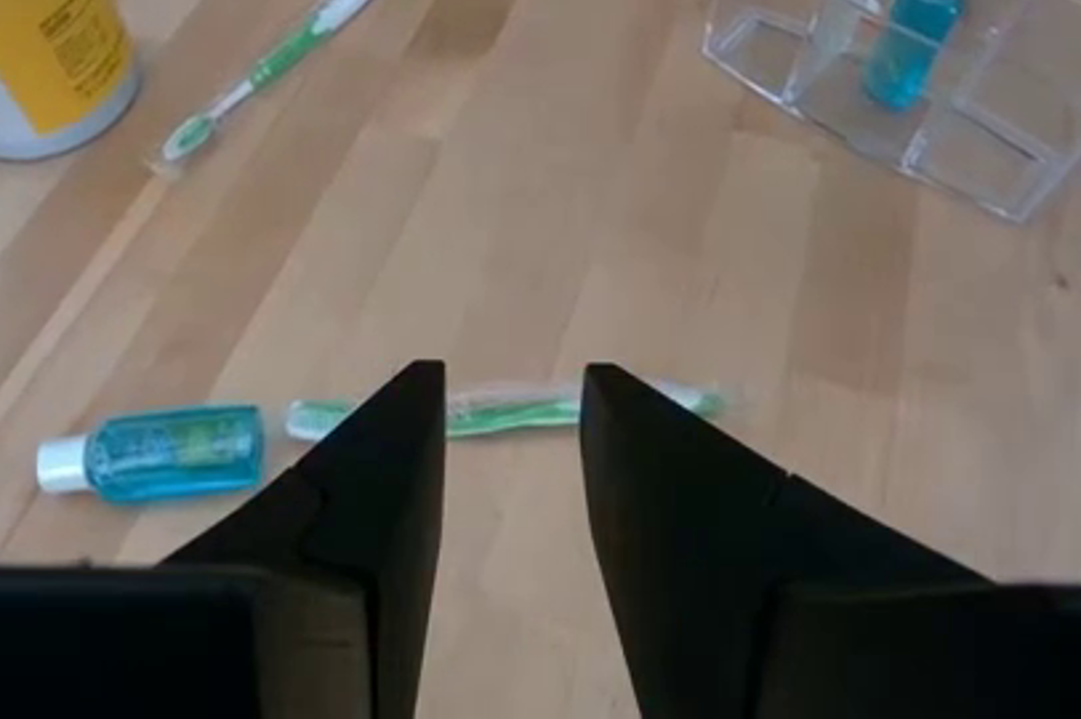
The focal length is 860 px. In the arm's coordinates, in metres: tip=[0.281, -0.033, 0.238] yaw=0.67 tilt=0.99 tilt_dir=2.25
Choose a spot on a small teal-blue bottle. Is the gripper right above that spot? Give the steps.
Small teal-blue bottle: pixel (927, 11)
Where the gripper would land: (473, 712)
Error right in the picture ≈ 0.224 m
Error up in the picture ≈ 0.282 m
Picture right, in the arm's axes = (cos(yaw), sin(yaw)) = (cos(0.67), sin(0.67)) = (0.784, 0.621)
Picture up, in the arm's axes = (-sin(yaw), cos(yaw)) = (-0.621, 0.784)
Move = error right × picture right + error up × picture up = 0.224 × (0.784, 0.621) + 0.282 × (-0.621, 0.784) = (0.000, 0.360) m
New position = tip + move = (0.281, -0.033) + (0.000, 0.360) = (0.281, 0.327) m
Distance to move = √(0.000² + 0.360²) = 0.360 m
Lined up (within 0.02 m)? 0.360 ≥ 0.02, so no
